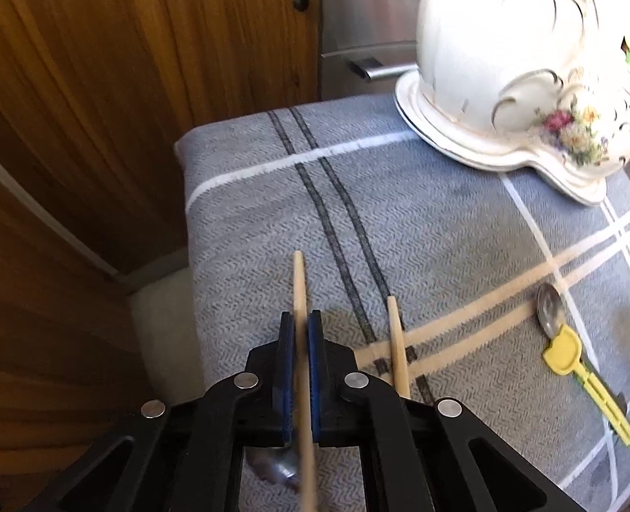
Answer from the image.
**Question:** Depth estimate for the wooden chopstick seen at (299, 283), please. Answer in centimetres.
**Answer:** Around 13.6 centimetres.

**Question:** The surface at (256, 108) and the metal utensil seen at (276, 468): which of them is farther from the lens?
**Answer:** The surface at (256, 108).

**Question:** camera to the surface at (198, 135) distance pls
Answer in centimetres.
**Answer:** Around 18.2 centimetres.

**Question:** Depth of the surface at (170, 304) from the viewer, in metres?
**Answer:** Around 0.620 metres.

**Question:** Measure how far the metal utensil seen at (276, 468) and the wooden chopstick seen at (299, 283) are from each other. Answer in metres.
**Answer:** Around 0.083 metres.

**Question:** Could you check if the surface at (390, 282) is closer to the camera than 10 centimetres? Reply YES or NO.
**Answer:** NO.

